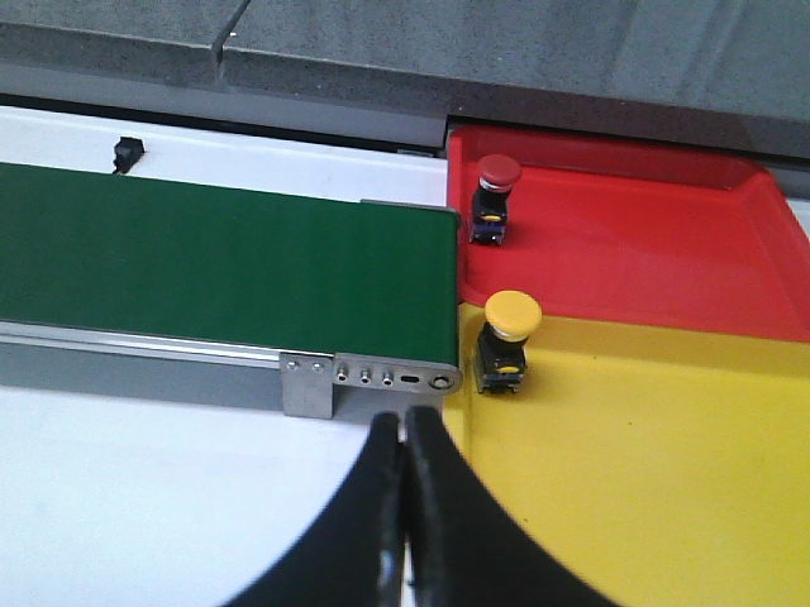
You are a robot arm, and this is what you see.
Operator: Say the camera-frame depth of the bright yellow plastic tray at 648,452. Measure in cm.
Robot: 42.7
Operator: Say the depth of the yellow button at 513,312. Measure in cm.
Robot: 40.5
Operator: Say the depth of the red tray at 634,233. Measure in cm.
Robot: 58.9
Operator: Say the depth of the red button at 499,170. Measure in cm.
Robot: 51.4
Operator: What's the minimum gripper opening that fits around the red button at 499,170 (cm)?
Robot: 3.5
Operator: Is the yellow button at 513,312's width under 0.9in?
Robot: no
